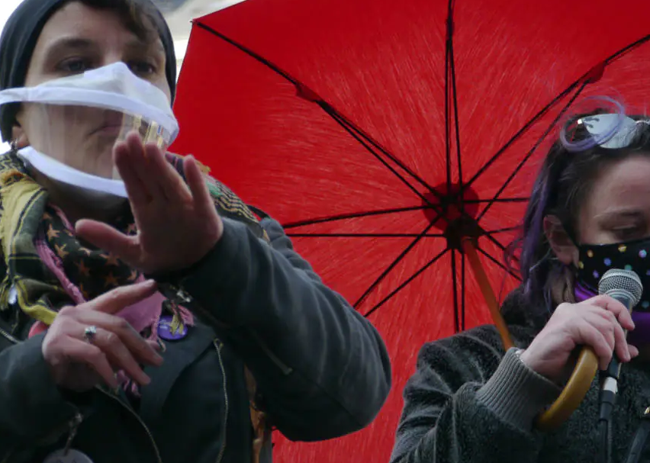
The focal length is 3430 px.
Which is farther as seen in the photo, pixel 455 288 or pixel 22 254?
pixel 455 288

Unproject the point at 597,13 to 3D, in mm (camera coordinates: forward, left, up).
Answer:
(8207, -652, 522)

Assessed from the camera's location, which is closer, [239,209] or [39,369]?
[39,369]

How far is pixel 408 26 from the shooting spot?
8.36 metres

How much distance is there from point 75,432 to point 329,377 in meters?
0.41

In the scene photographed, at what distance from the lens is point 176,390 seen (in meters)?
5.11

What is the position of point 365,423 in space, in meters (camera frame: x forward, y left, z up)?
(5.45, -0.06, -0.31)

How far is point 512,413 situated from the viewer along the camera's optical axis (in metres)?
5.72

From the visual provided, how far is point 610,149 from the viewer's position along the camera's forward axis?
21.9 ft

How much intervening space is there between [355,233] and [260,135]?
350mm

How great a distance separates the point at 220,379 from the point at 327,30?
10.5ft

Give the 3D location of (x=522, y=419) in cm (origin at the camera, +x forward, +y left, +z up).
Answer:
(572, -33, -31)

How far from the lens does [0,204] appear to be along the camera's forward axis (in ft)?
17.3

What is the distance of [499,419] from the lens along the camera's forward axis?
571 centimetres

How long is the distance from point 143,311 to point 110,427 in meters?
0.21

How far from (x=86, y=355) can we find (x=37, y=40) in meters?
1.13

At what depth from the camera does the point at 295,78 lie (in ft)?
27.8

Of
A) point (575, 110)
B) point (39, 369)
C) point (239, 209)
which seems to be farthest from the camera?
point (575, 110)

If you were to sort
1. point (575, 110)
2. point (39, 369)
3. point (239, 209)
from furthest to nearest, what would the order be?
point (575, 110), point (239, 209), point (39, 369)

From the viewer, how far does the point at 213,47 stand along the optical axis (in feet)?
27.5

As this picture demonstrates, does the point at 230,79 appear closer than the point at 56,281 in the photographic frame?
No

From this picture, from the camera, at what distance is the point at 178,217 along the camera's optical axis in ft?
14.8

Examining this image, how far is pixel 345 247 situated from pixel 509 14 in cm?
77
